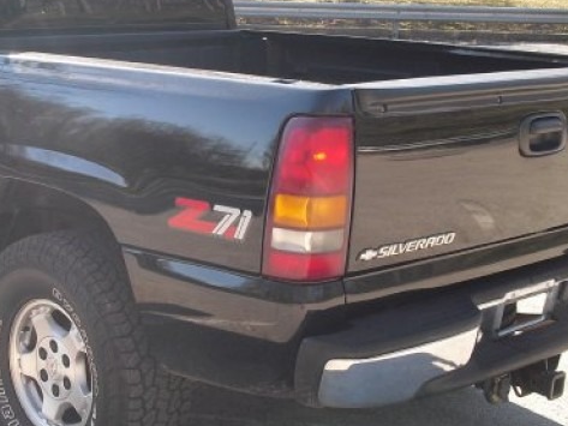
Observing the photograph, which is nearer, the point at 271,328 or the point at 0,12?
the point at 271,328

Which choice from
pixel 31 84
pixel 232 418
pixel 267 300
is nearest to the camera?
pixel 267 300

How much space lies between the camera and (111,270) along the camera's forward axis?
3268 mm

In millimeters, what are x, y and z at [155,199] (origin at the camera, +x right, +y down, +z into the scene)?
(-369, -38, 3080)

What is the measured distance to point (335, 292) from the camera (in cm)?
290

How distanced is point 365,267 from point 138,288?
26.9 inches

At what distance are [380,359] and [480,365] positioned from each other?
466 mm

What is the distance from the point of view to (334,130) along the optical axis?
111 inches

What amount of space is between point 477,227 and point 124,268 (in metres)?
1.06

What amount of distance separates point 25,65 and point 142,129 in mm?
611

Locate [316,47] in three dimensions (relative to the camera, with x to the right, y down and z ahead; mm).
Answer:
(145, -761, 4999)

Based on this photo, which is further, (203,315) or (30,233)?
(30,233)

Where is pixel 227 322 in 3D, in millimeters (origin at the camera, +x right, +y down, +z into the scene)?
(-156, 301, 2973)

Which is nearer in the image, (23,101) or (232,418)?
(23,101)

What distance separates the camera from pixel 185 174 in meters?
3.00

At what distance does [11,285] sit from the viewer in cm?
349

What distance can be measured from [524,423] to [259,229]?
1.96 m

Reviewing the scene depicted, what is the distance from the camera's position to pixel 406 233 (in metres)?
3.04

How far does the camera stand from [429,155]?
304 cm

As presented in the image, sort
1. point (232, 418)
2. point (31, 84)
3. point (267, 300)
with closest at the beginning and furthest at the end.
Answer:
point (267, 300) → point (31, 84) → point (232, 418)

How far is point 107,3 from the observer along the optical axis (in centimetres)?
466

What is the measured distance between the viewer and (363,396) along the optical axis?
2.90m

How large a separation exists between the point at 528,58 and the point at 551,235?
109cm
